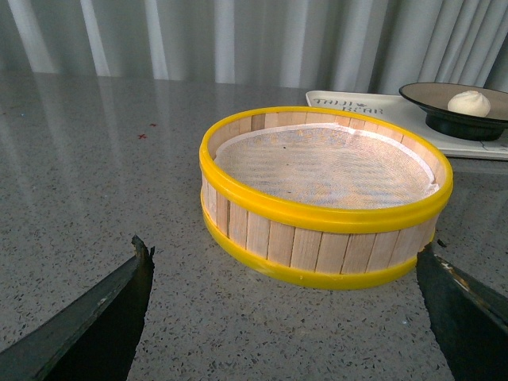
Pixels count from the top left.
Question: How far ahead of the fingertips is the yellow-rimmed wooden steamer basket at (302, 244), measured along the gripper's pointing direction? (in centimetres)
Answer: Around 9.0 cm.

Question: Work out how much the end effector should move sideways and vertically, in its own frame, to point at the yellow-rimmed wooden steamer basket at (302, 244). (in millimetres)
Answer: Right 24 mm, down 65 mm.

